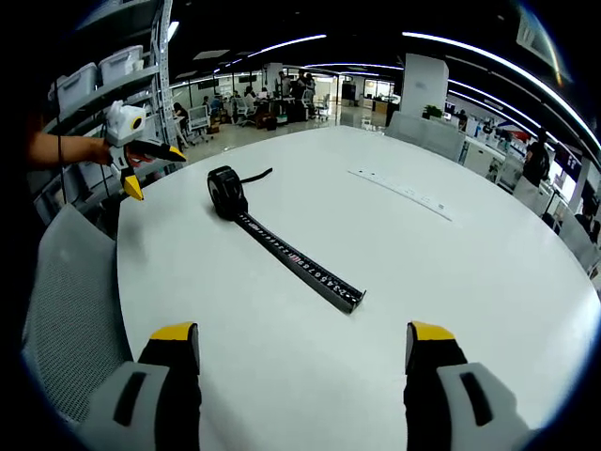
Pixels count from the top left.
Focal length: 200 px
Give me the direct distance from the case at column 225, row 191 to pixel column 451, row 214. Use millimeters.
478 millimeters
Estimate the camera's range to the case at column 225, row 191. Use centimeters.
31.5 centimeters
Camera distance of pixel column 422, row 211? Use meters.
0.371 meters
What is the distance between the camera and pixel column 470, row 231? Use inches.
12.7 inches
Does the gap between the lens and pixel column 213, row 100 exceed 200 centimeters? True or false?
True
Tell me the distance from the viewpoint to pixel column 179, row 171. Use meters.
0.565 meters
